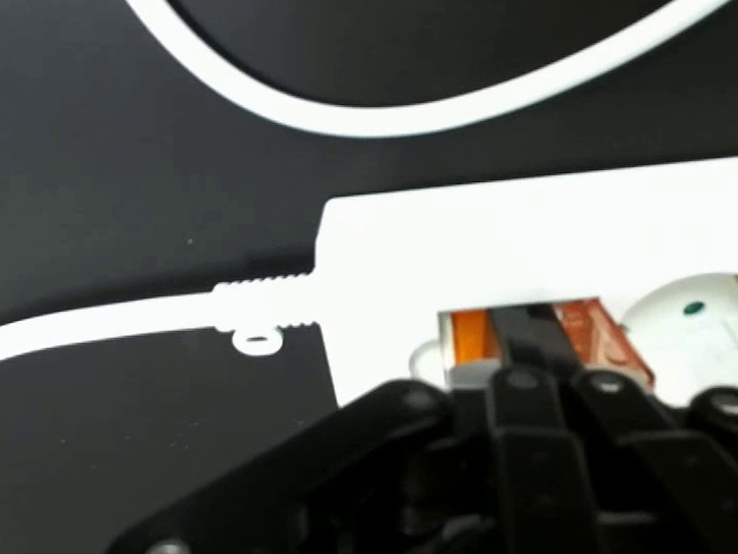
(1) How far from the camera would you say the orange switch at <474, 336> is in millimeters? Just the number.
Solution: 168
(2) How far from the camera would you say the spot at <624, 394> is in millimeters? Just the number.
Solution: 125
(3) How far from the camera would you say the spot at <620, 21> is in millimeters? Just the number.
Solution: 164
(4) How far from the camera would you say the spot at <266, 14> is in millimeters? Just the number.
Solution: 164
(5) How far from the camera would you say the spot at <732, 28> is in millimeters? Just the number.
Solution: 165
